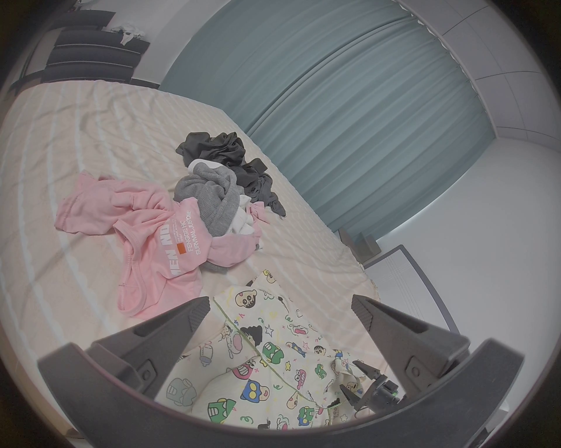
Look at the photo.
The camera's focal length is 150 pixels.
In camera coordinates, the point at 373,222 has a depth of 58 inches.
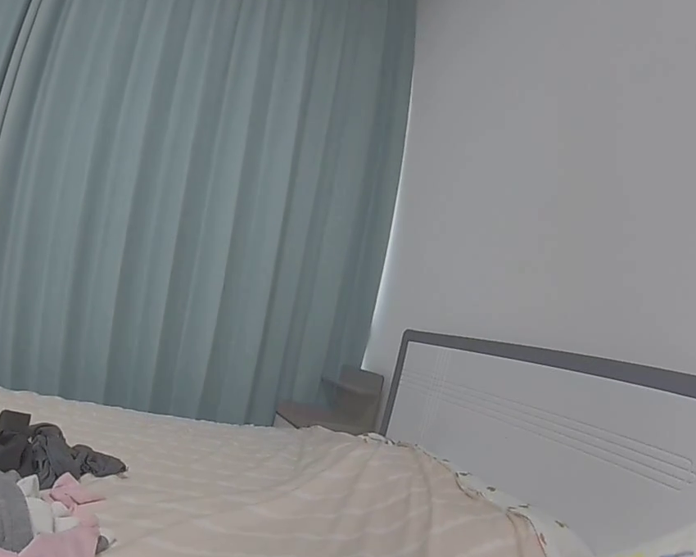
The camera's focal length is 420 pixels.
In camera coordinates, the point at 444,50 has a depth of 76 inches.
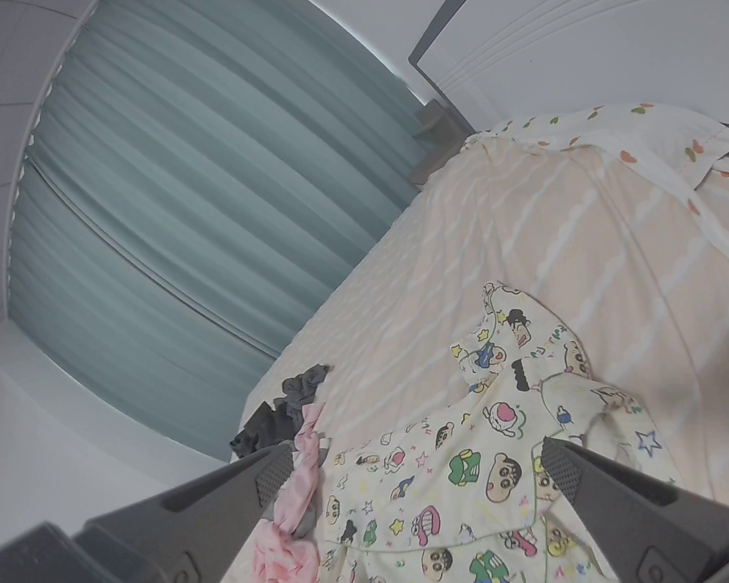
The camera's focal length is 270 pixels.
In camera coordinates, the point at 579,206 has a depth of 10 inches.
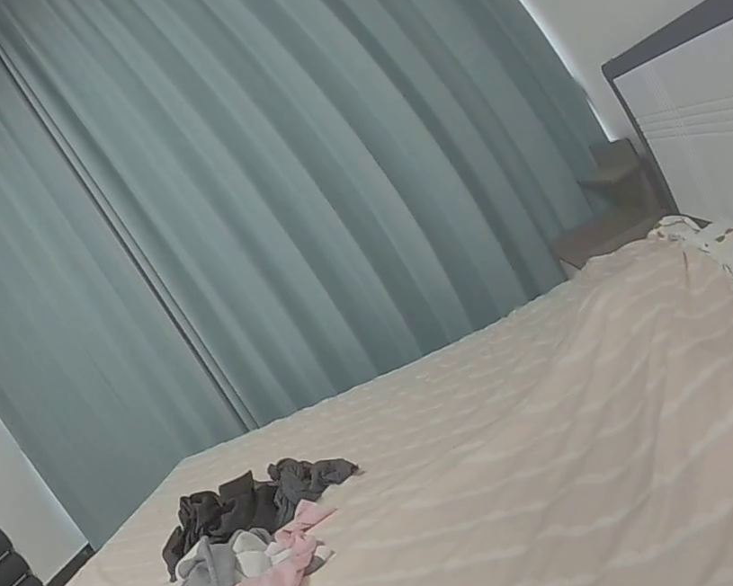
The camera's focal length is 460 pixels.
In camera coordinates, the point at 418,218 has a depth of 67 inches.
